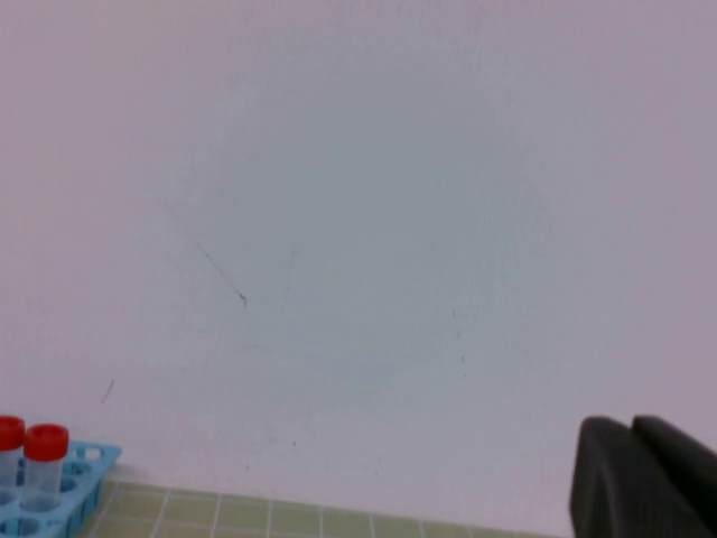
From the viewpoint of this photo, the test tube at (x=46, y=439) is 49.6 cm away.
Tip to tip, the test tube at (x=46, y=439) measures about 6.2 cm.
